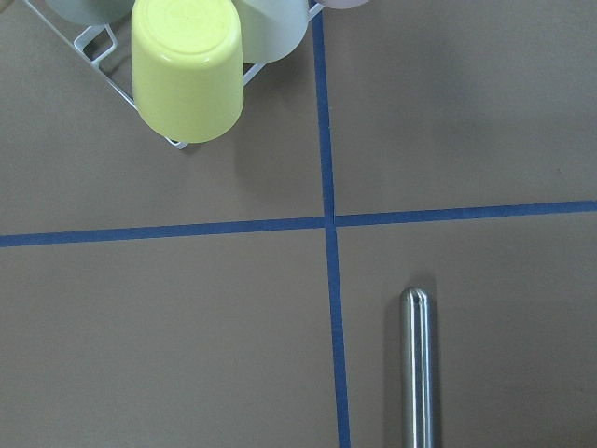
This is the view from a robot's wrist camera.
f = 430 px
- depth of the point at x=318, y=259: 37.7 cm
- depth reading for the point at x=478, y=241: 37.8 cm
- estimated depth of the point at x=402, y=321: 36.8 cm
- depth of the point at x=251, y=421: 36.9 cm
